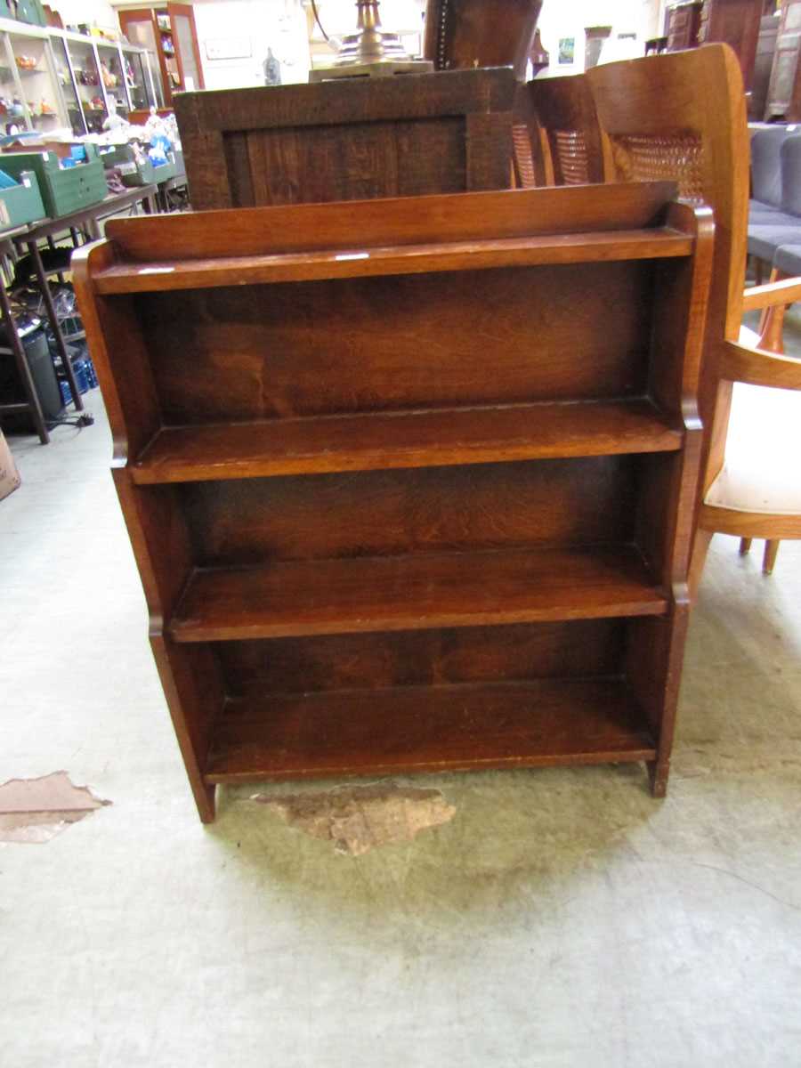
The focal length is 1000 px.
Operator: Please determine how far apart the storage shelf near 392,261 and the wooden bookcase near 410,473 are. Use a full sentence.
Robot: The distance from the storage shelf near 392,261 to the wooden bookcase near 410,473 is 0.45 m.
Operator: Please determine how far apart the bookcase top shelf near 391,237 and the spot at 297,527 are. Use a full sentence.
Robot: The distance from the bookcase top shelf near 391,237 to the spot at 297,527 is 0.56 m.
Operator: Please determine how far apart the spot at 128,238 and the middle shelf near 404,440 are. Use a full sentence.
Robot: The distance from the spot at 128,238 to the middle shelf near 404,440 is 0.50 m.
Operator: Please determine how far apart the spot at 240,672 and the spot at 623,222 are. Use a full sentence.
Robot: The distance from the spot at 240,672 to the spot at 623,222 is 1.10 m.
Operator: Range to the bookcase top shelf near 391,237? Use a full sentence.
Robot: The range from the camera to the bookcase top shelf near 391,237 is 1.46 m.
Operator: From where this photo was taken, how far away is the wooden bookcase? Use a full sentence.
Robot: From the viewpoint of this photo, the wooden bookcase is 1.75 m away.
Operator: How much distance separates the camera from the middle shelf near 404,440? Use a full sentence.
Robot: Measured from the camera, the middle shelf near 404,440 is 1.55 m away.
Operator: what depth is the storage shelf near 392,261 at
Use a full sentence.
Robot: The depth at the storage shelf near 392,261 is 1.39 m.
